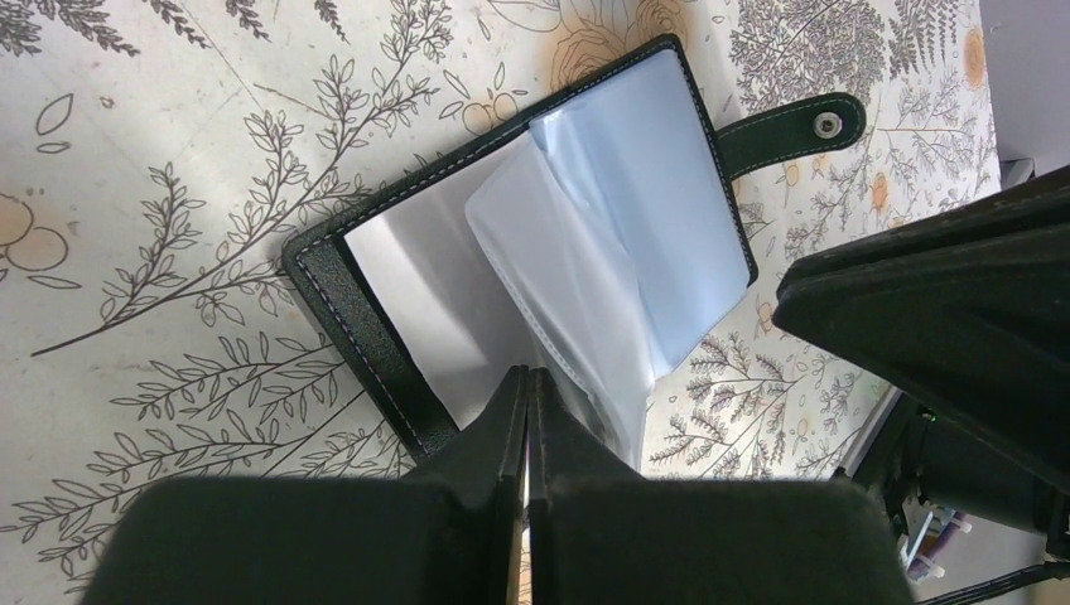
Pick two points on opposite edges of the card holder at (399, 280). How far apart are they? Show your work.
Real size ≈ 9.6 cm
Opposite edges: (530, 109), (672, 367)
Size in pixels = √((672 − 530)² + (367 − 109)²) = 294 px
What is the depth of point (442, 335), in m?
0.14
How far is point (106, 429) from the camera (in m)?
0.11
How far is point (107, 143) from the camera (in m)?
0.10
